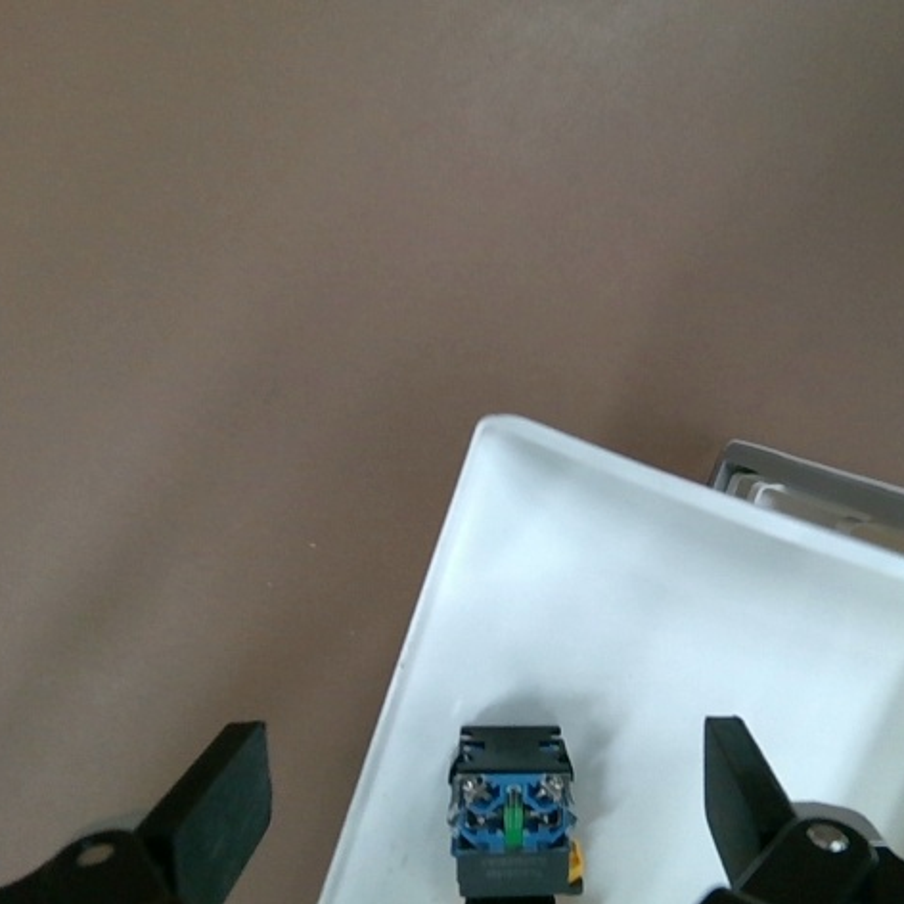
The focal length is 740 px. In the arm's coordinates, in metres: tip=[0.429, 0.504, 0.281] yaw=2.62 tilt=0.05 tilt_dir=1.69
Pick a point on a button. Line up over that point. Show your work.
Button: pixel (516, 820)
Going straight down, the gripper lands at: (491, 623)
Error right in the picture: about 0.006 m
Error up in the picture: about -0.050 m
Picture right, in the arm's axes = (cos(yaw), sin(yaw)) = (cos(2.62), sin(2.62)) = (-0.867, 0.498)
Picture up, in the arm's axes = (-sin(yaw), cos(yaw)) = (-0.498, -0.867)
Move = error right * picture right + error up * picture up = 0.006 * (-0.867, 0.498) + (-0.050) * (-0.498, -0.867) = (0.020, 0.046) m
New position = tip + move = (0.429, 0.504) + (0.020, 0.046) = (0.449, 0.550) m
Distance to move = sqrt(0.020^2 + 0.046^2) = 0.050 m
Lined up before the move (within 0.02 m)? 0.050 >= 0.02, so no
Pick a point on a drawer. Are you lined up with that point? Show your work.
Drawer: pixel (684, 613)
Going straight down, the gripper lands at: (491, 623)
Error right in the picture: about 0.061 m
Error up in the picture: about -0.001 m
Picture right, in the arm's axes = (cos(yaw), sin(yaw)) = (cos(2.62), sin(2.62)) = (-0.867, 0.498)
Picture up, in the arm's axes = (-sin(yaw), cos(yaw)) = (-0.498, -0.867)
Move = error right * picture right + error up * picture up = 0.061 * (-0.867, 0.498) + (-0.001) * (-0.498, -0.867) = (-0.052, 0.031) m
New position = tip + move = (0.429, 0.504) + (-0.052, 0.031) = (0.377, 0.535) m
Distance to move = sqrt((-0.052)^2 + 0.031^2) = 0.061 m
Lined up (within 0.02 m)? 0.061 >= 0.02, so no
